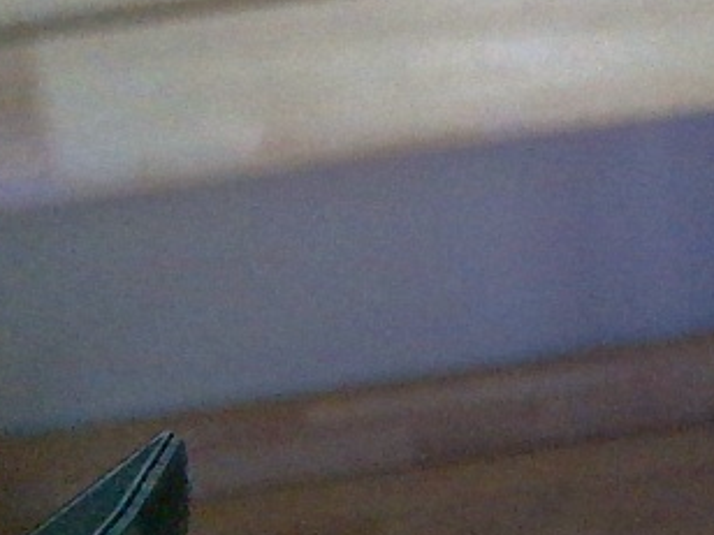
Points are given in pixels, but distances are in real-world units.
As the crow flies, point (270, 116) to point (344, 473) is 39.3 cm.
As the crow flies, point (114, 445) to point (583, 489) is 31.9 cm.
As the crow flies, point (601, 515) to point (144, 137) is 37.1 cm.
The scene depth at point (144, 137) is 30.8 cm.
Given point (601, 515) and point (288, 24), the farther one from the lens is point (601, 515).
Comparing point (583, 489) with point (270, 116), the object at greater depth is point (583, 489).
